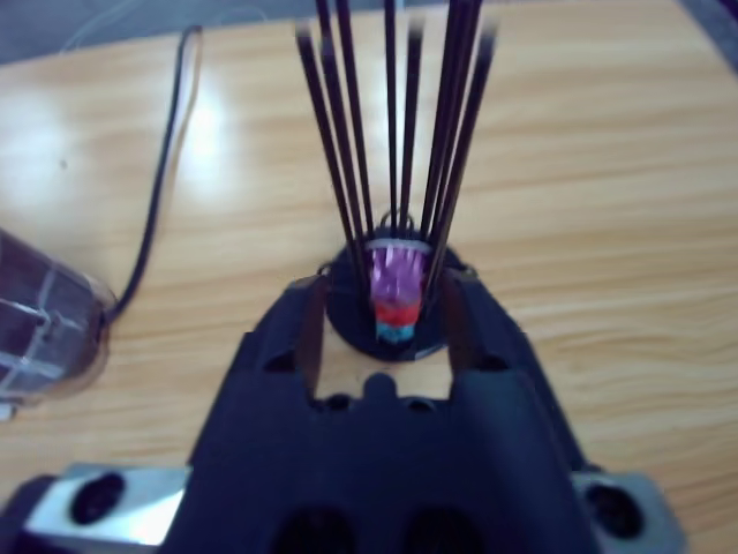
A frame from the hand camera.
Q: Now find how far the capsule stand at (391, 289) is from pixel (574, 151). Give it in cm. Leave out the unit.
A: 26.0
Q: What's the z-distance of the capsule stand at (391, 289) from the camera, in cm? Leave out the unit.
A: 16.4
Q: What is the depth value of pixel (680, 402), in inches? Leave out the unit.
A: 8.9
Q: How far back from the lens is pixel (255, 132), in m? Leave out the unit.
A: 0.332
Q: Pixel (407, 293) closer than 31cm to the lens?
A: Yes
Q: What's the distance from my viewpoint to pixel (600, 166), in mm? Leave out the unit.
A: 303
